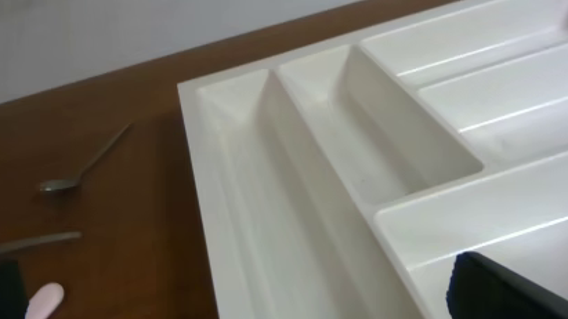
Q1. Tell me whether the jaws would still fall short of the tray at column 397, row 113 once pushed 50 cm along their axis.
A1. No

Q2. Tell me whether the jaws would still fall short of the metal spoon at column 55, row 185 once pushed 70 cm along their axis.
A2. No

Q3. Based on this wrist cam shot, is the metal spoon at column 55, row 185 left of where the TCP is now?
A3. Yes

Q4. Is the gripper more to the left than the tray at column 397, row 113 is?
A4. Yes

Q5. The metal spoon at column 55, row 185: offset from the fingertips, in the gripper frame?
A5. Left by 17.5 cm, then down by 16.9 cm, then forward by 28.1 cm

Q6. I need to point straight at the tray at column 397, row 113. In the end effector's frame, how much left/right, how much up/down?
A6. Right by 12.5 cm, then down by 8.1 cm

